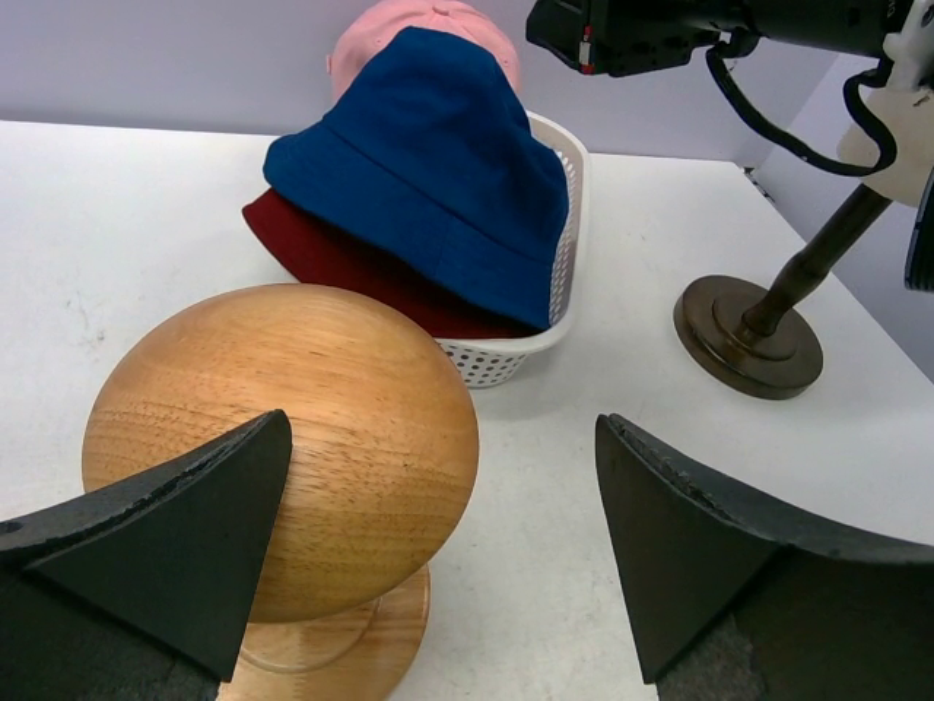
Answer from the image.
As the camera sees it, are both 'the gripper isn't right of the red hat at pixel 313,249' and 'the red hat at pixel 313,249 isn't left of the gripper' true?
No.

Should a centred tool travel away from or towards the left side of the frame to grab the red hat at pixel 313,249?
Towards.

